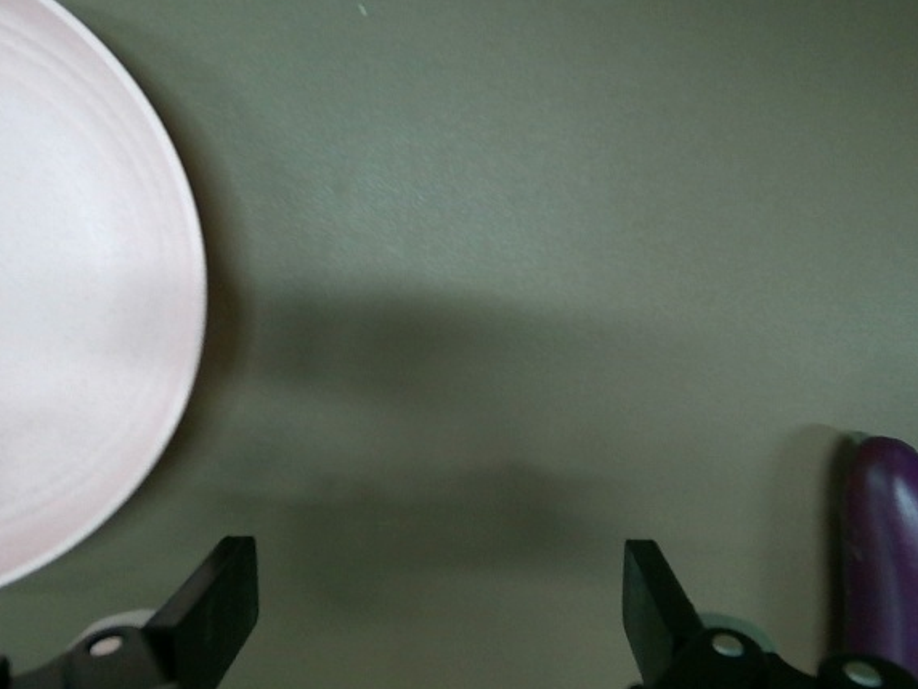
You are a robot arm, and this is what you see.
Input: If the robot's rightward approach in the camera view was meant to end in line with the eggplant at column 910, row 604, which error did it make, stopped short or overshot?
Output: stopped short
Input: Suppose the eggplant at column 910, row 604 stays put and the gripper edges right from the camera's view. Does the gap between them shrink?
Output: yes
